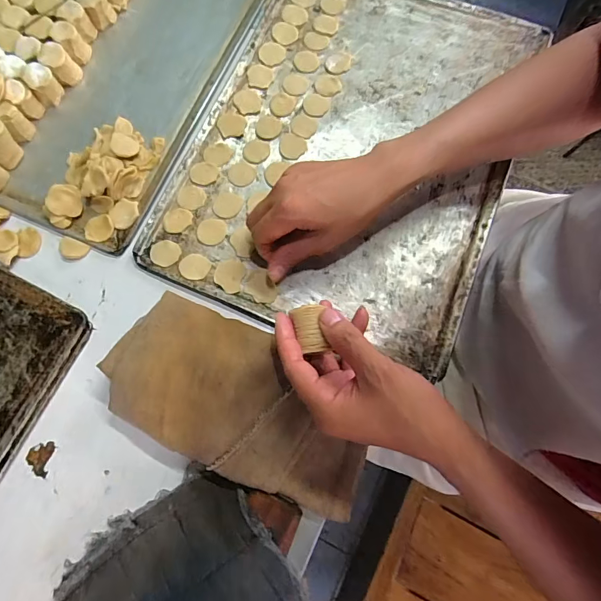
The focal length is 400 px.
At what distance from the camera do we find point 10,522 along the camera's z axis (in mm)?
344

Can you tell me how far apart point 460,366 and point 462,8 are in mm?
430

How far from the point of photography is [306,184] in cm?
34.6

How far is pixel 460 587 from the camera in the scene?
2.994ft

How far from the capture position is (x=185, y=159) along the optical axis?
1.413ft

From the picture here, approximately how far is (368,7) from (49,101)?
407 mm

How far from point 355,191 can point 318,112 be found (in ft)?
0.581

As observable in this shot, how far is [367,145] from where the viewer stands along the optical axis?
1.491 ft

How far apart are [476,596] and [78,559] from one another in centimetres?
89.2

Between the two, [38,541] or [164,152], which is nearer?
[38,541]

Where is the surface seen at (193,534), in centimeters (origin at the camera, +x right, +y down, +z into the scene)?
(-9.0, 19.3, 33.8)

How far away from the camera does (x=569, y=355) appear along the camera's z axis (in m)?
0.306

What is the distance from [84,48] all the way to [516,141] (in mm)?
489

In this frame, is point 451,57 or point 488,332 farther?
point 451,57

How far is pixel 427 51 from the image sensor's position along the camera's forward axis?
480 millimetres

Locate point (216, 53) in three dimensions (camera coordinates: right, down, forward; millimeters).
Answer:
(-105, -305, 472)

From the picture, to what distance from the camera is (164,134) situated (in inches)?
17.49

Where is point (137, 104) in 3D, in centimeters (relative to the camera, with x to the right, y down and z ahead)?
(-19.6, -23.5, 45.3)

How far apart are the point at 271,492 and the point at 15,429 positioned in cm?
24.0

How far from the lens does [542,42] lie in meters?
0.481

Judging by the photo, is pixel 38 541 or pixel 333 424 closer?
pixel 333 424

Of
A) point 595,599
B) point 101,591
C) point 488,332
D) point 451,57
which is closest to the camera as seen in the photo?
point 595,599

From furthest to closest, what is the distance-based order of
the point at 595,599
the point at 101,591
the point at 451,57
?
the point at 451,57
the point at 101,591
the point at 595,599
